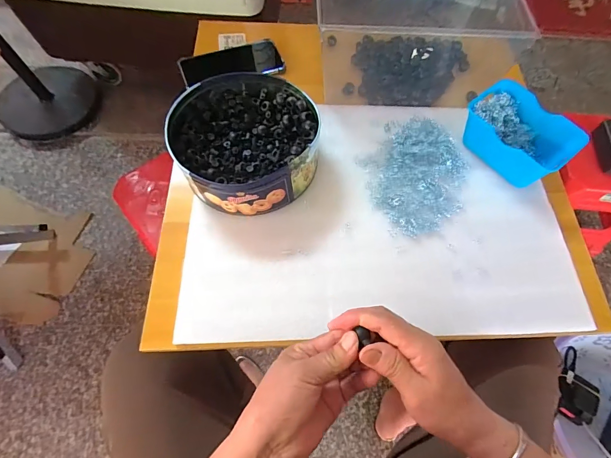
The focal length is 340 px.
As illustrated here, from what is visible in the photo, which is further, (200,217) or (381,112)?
(381,112)

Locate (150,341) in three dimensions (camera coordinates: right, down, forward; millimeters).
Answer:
(-181, 133, 411)

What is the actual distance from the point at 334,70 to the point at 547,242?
43.8 centimetres

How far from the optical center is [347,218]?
0.465 m

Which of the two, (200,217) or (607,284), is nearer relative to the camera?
(200,217)

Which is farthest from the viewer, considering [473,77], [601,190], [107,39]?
[107,39]

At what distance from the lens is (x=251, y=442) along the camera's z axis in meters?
0.241

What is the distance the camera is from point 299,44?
2.086 feet

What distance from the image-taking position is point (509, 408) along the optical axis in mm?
385

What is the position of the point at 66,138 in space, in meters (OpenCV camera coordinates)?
(-0.767, -0.291, 1.185)

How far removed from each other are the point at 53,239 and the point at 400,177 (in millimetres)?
1049

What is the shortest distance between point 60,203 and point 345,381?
1.139 m

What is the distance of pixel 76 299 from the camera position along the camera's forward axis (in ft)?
3.175

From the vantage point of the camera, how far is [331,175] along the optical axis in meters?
0.498

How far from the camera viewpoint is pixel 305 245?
453 millimetres

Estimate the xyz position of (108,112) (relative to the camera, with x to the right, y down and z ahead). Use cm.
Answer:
(-63.6, -37.8, 119.0)

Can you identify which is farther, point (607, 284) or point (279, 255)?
point (607, 284)

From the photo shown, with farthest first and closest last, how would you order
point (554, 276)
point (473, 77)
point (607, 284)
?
point (607, 284) > point (473, 77) > point (554, 276)

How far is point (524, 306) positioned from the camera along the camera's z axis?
0.414 meters

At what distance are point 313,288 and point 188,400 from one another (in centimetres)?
21.9

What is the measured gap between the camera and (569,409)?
0.564m

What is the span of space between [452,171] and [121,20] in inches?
43.92

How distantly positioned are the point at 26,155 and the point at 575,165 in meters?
1.619
